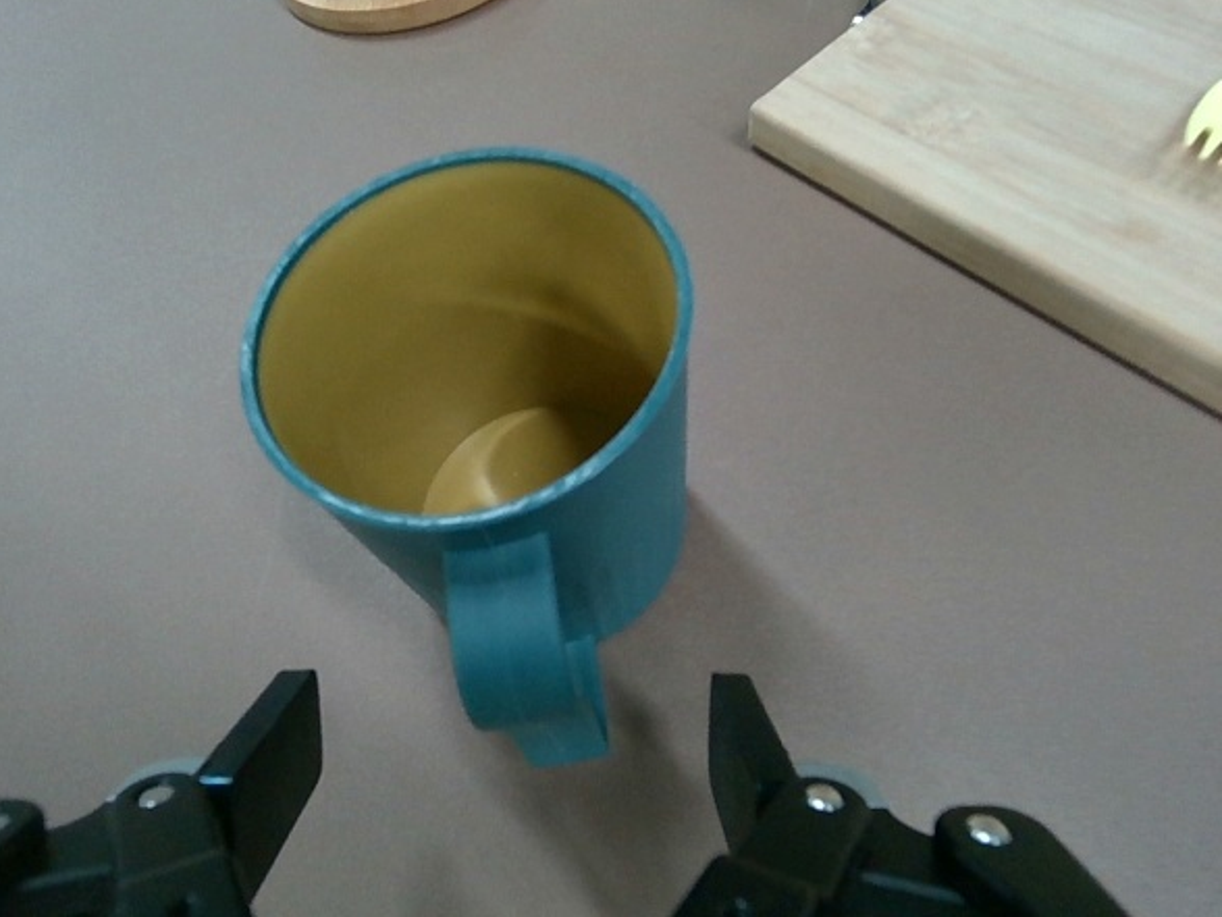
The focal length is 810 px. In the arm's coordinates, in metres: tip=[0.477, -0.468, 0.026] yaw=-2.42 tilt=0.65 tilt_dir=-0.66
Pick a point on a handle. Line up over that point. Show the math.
Handle: pixel (526, 678)
Where the gripper would land: (513, 731)
Gap right in the picture ~ 0.011 m
Gap up in the picture ~ 0.000 m
Picture right, in the arm's axes = (cos(yaw), sin(yaw)) = (cos(-2.42), sin(-2.42)) = (-0.751, -0.661)
Picture up, in the arm's axes = (-sin(yaw), cos(yaw)) = (0.661, -0.751)
Move = gap right * picture right + gap up * picture up = 0.011 * (-0.751, -0.661) + 0.000 * (0.661, -0.751) = (-0.008, -0.007) m
Goal = tip + move = (0.477, -0.468) + (-0.008, -0.007) = (0.469, -0.475) m
Length of the move = sqrt((-0.008)**2 + (-0.007)**2) = 0.011 m
Lined up before the move (within 0.02 m)? 0.011 < 0.02, so yes
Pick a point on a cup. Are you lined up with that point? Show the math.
Cup: pixel (466, 339)
Where the gripper would land: (513, 731)
Gap right in the picture ~ -0.012 m
Gap up in the picture ~ 0.095 m
Picture right, in the arm's axes = (cos(yaw), sin(yaw)) = (cos(-2.42), sin(-2.42)) = (-0.751, -0.661)
Picture up, in the arm's axes = (-sin(yaw), cos(yaw)) = (0.661, -0.751)
Move = gap right * picture right + gap up * picture up = -0.012 * (-0.751, -0.661) + 0.095 * (0.661, -0.751) = (0.072, -0.063) m
Goal = tip + move = (0.477, -0.468) + (0.072, -0.063) = (0.549, -0.531) m
Length of the move = sqrt(0.072**2 + (-0.063)**2) = 0.096 m
Lined up (within 0.02 m)? 0.096 >= 0.02, so no
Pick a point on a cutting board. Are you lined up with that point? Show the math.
Cutting board: pixel (998, 115)
Where the gripper would land: (513, 731)
Gap right in the picture ~ 0.152 m
Gap up in the picture ~ 0.186 m
Picture right, in the arm's axes = (cos(yaw), sin(yaw)) = (cos(-2.42), sin(-2.42)) = (-0.751, -0.661)
Picture up, in the arm's axes = (-sin(yaw), cos(yaw)) = (0.661, -0.751)
Move = gap right * picture right + gap up * picture up = 0.152 * (-0.751, -0.661) + 0.186 * (0.661, -0.751) = (0.009, -0.240) m
Goal = tip + move = (0.477, -0.468) + (0.009, -0.240) = (0.486, -0.708) m
Length of the move = sqrt(0.009**2 + (-0.240)**2) = 0.240 m
Lined up (within 0.02 m)? 0.240 >= 0.02, so no
